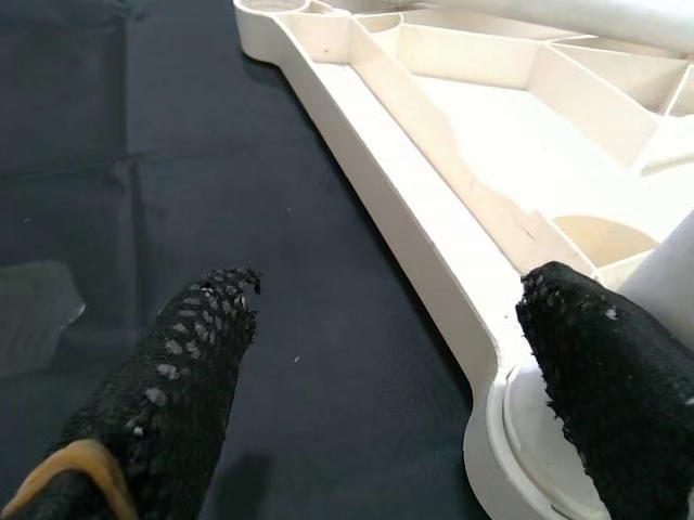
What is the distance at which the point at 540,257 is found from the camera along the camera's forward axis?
16.7 centimetres

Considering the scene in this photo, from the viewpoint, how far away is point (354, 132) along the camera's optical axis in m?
0.206

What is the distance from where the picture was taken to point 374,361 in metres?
0.160

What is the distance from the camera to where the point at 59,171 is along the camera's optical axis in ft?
0.725

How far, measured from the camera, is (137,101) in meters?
0.266

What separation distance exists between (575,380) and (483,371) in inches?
2.92

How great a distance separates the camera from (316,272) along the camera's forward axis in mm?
187

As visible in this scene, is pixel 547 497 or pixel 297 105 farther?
pixel 297 105

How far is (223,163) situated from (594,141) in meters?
0.223

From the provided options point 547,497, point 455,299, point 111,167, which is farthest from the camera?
point 111,167

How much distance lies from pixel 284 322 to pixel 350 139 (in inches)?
3.77

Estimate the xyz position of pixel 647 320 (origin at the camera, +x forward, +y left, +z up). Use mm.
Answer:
(70, -49, -11)

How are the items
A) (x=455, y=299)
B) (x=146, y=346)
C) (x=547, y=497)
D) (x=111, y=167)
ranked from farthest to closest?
1. (x=111, y=167)
2. (x=455, y=299)
3. (x=547, y=497)
4. (x=146, y=346)

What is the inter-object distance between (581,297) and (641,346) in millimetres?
14

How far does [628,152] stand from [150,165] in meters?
0.267

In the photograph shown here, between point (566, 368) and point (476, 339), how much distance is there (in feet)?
0.228

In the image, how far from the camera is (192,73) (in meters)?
0.291

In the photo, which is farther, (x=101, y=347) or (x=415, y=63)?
(x=415, y=63)

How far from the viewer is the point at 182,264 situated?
18.7 cm

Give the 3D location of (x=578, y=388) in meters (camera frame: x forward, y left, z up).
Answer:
(0.074, -0.039, -0.023)

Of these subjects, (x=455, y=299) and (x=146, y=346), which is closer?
(x=146, y=346)

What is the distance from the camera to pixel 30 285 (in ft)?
0.575

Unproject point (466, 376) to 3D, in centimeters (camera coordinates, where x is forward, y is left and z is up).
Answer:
(15.8, -4.4, -4.4)
